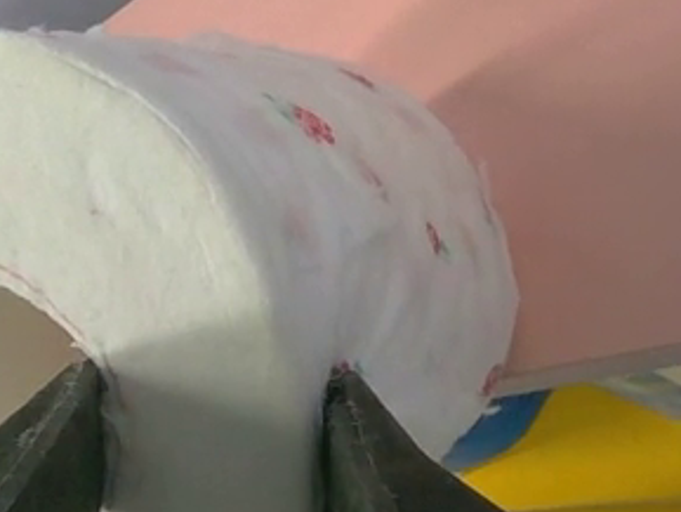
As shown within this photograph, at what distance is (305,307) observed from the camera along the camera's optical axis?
0.13m

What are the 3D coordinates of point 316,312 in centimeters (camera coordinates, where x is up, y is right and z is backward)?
(-0.7, -0.3, -13.3)

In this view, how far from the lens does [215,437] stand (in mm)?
130

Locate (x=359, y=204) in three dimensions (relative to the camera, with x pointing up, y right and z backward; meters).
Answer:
(0.008, 0.002, -0.160)

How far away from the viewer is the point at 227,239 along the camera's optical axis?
122 mm

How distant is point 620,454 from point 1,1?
380mm

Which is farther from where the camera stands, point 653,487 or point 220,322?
point 653,487

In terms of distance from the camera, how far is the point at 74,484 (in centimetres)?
11.2

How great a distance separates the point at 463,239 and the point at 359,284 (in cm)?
5.8

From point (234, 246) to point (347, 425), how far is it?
25 millimetres

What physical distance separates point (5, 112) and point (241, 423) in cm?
5.0

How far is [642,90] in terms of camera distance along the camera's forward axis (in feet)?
0.74

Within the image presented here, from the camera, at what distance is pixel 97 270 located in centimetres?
12.9

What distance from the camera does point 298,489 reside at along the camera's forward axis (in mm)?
129

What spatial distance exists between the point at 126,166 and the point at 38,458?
40mm

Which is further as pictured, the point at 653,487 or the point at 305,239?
the point at 653,487

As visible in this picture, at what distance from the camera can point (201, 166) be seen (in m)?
0.12

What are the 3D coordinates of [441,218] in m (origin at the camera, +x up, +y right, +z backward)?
(0.007, 0.018, -0.196)

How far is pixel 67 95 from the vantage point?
0.408 feet
